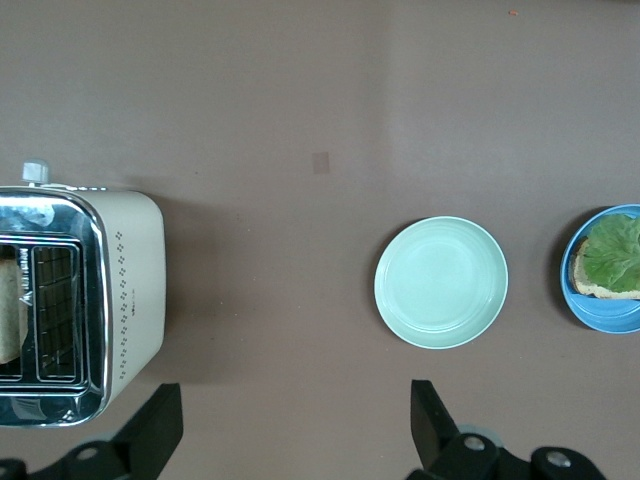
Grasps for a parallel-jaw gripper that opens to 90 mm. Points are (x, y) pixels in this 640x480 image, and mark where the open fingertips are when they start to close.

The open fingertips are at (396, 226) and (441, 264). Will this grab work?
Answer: Yes

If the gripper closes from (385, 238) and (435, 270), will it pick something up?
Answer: Yes

